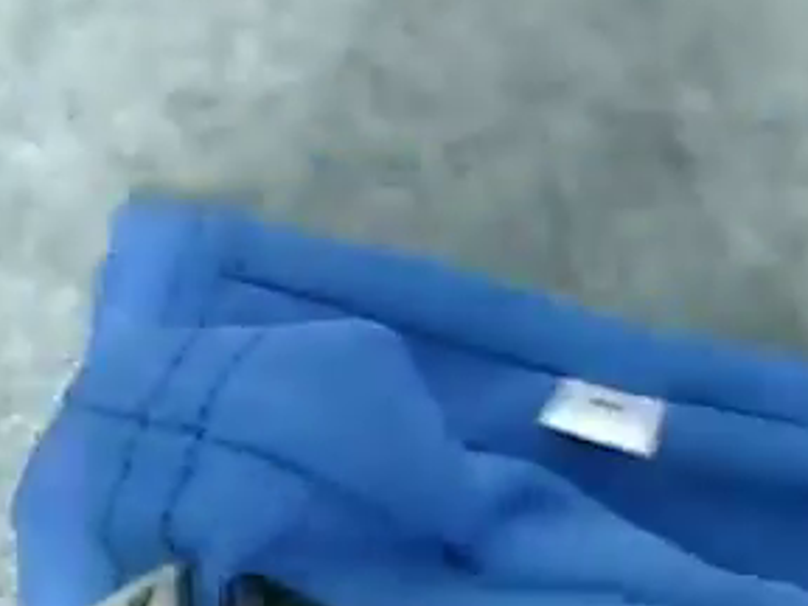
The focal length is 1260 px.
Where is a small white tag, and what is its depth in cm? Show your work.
Pixel: (604, 416)
Opposite edges: (547, 399), (660, 431)
Span in the image = sqrt((660 - 547)^2 + (431 - 399)^2) = 117 px
Physical span ≈ 1.5 cm
Depth = focal length * physical span / span in the image = 1260 * 1.5 / 117 = 16.2 cm
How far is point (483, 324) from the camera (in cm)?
16.6
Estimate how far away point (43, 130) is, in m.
0.187
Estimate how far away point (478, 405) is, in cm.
16.6
